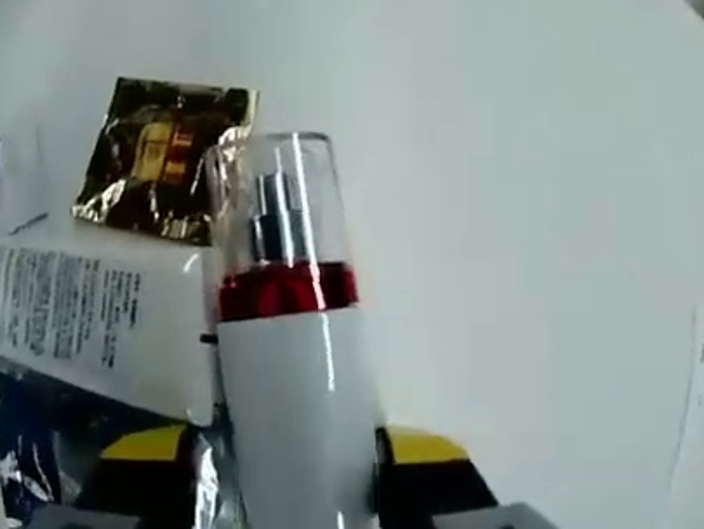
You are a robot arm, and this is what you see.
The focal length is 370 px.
**How far into the scene is the spot at pixel (152, 338), counting from the camera? (Unit: mm) Just the number.**
103

**dist the spot at pixel (487, 54) to the spot at pixel (152, 338)? (Unit: mm) Just the number.**
190

**Depth reading at the spot at pixel (14, 390)? (Unit: mm) Just the number.**
96

